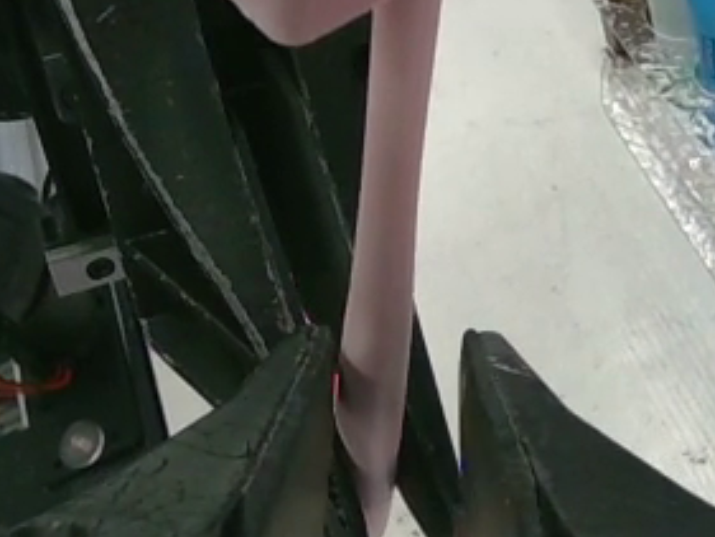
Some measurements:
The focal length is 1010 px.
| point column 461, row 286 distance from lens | 22.8 inches. |
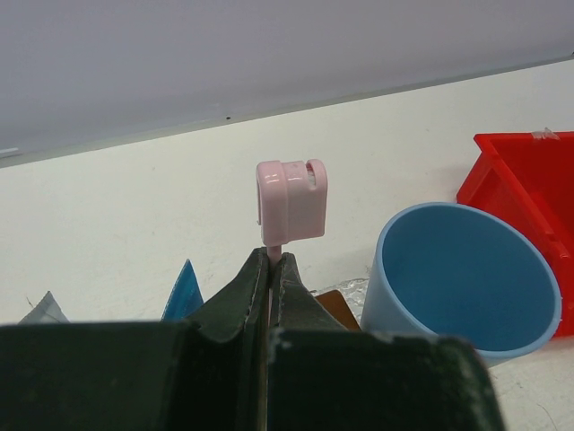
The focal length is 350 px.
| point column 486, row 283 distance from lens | 8.2 inches. |
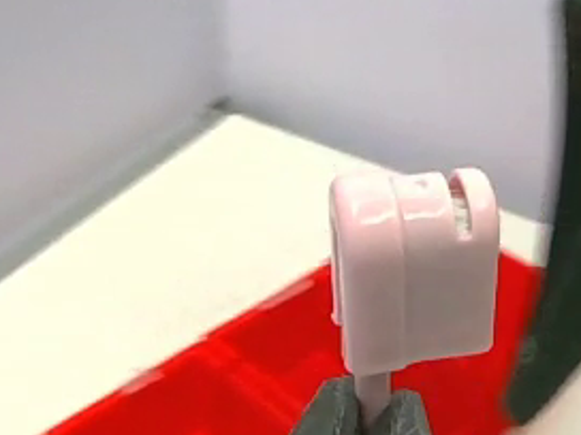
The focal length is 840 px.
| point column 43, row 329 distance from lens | 26.9 inches. |
